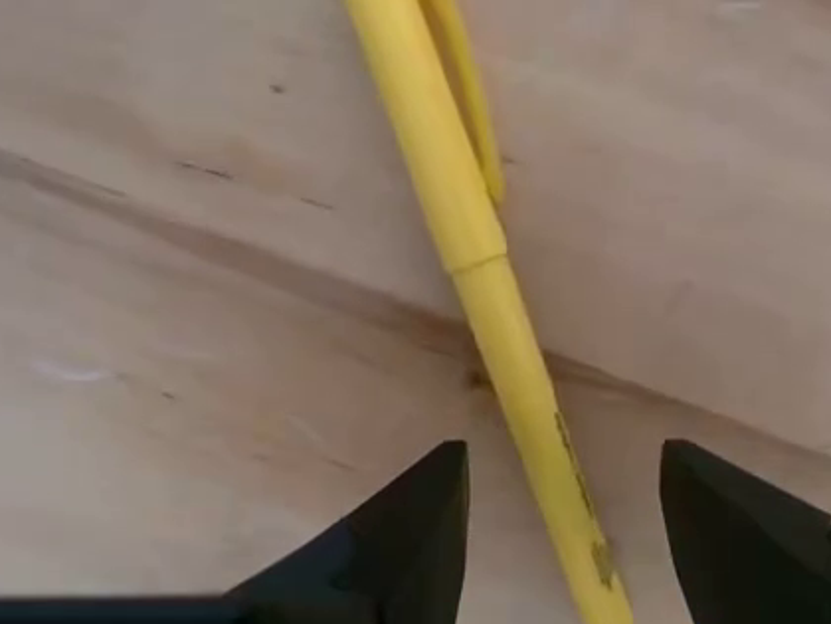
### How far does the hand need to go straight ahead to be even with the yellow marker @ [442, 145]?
0.6 inches

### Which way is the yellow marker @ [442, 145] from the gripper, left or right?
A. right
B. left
B

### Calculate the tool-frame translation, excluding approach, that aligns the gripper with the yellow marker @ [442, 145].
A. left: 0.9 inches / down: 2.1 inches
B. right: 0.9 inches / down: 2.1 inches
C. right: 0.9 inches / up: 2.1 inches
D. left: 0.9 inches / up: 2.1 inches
D

